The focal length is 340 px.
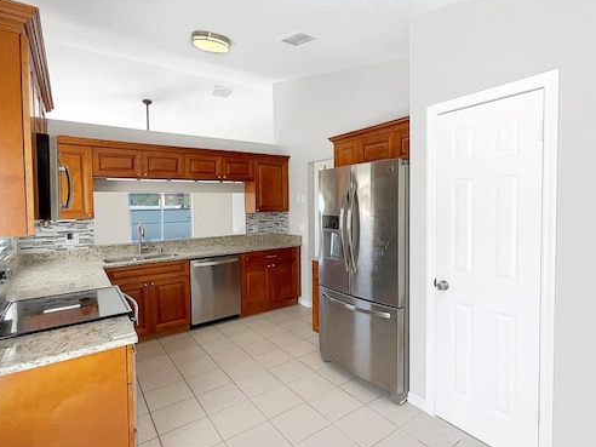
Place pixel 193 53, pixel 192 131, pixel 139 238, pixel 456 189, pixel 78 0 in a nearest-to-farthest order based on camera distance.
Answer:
1. pixel 456 189
2. pixel 78 0
3. pixel 193 53
4. pixel 139 238
5. pixel 192 131

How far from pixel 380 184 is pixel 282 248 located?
2418 millimetres

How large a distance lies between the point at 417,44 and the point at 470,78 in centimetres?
54

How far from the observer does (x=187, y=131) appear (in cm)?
636

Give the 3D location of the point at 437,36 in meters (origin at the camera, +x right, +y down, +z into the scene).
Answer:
(0.92, -1.21, 2.11)

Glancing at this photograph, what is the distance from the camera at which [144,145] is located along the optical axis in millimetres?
3891

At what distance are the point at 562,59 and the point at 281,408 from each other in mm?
2684

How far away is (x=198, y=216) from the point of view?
466 cm

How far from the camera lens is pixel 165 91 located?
4507mm

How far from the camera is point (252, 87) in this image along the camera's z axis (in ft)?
15.3

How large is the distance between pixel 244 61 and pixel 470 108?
8.13ft

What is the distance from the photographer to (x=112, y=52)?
136 inches

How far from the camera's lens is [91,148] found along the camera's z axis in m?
3.64

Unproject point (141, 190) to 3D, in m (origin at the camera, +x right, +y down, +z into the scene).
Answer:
(-1.81, -0.38, 4.14)

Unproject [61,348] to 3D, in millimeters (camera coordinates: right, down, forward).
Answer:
(-943, 504, 1450)

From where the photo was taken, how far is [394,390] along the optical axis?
2.35m

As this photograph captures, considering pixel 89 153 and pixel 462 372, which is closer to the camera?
pixel 462 372

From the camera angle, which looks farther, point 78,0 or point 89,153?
point 89,153

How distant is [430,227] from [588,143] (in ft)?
3.12

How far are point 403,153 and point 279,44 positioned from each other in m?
1.56

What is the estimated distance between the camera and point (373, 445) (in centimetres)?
198

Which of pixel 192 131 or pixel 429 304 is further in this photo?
pixel 192 131

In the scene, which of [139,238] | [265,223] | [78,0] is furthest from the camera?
[265,223]
